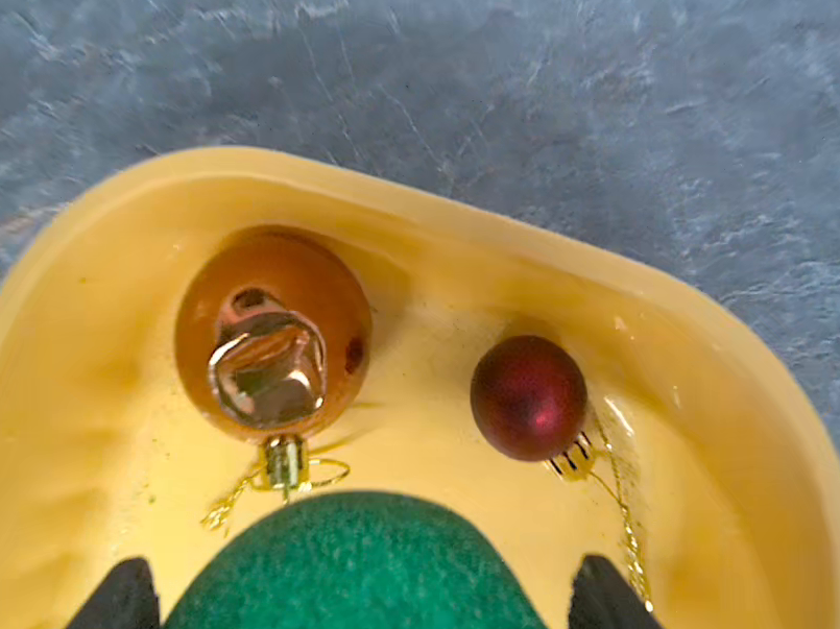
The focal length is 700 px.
Operator: From the camera's view, to catch the small red ornament near [529, 400] before it topples sideways into the amber-orange ornament near [271, 336], put the support on its left or right side?
Robot: left
Operator: If a spotlight sweeping sideways lit the small red ornament near [529, 400] first and then the amber-orange ornament near [271, 336], which way was it moving, right or left?
Robot: left
